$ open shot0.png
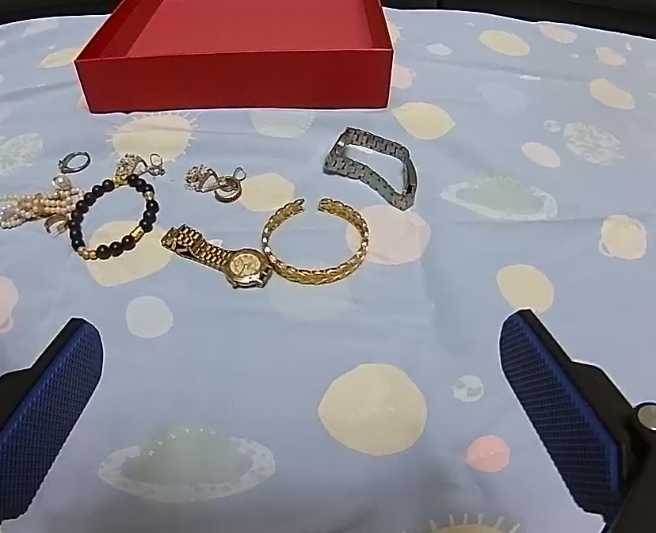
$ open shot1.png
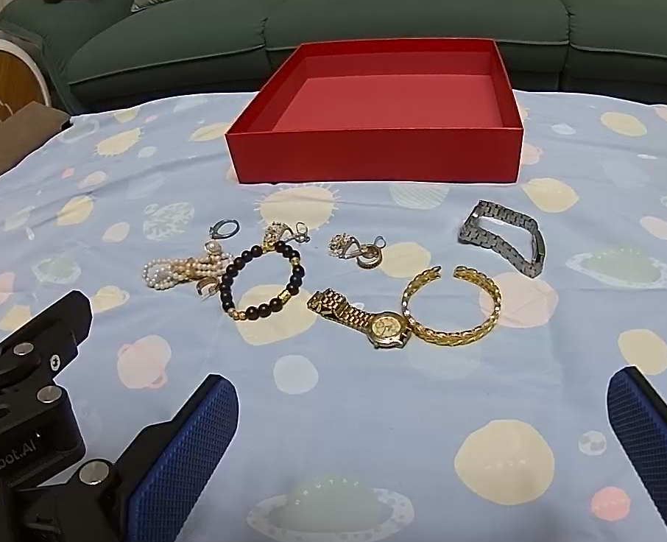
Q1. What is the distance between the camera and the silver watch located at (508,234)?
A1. About 29.2 cm

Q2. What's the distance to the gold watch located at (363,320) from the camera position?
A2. About 26.5 cm

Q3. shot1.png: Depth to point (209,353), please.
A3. About 26.7 cm

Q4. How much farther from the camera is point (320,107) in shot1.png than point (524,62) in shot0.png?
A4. 8.1 cm

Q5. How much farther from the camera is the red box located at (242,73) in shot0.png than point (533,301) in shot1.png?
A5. 7.0 cm

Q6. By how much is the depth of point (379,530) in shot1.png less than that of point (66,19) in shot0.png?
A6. 28.5 cm

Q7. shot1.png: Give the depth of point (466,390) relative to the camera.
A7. About 22.1 cm

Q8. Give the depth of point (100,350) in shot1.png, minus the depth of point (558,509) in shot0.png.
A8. 10.2 cm

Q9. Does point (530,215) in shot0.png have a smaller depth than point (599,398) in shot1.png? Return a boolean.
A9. False

